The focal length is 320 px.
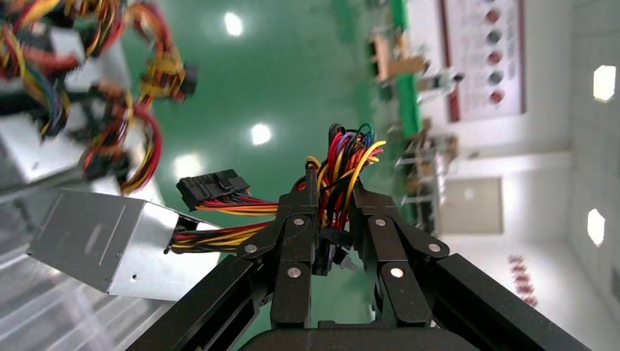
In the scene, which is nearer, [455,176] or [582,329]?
[582,329]

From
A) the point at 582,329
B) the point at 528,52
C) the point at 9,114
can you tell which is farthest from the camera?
the point at 528,52

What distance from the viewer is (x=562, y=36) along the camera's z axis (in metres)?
5.18

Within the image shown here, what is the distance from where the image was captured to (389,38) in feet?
18.45

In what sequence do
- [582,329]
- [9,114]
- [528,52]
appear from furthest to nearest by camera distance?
[528,52]
[582,329]
[9,114]

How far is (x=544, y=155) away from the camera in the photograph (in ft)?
18.15

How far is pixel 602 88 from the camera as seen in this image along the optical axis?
4448mm

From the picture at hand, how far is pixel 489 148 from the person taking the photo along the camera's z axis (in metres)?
6.03

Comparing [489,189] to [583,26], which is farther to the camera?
[489,189]

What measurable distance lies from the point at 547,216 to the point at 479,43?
3349 mm

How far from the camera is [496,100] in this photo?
18.989ft

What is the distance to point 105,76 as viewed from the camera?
39.2cm

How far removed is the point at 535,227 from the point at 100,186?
7.08 meters

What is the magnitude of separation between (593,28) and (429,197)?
3384 millimetres

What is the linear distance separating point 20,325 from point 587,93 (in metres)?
6.53

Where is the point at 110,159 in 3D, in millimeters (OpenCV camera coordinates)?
(-242, -24, 379)

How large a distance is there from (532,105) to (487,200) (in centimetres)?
185.8

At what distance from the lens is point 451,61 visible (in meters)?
5.89

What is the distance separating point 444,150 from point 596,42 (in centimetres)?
260.2

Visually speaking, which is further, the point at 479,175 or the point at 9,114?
the point at 479,175

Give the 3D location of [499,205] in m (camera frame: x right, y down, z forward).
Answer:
(3.534, 0.494, 5.969)

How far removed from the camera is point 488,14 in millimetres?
5491

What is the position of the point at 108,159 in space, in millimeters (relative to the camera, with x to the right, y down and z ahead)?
(-243, -23, 378)
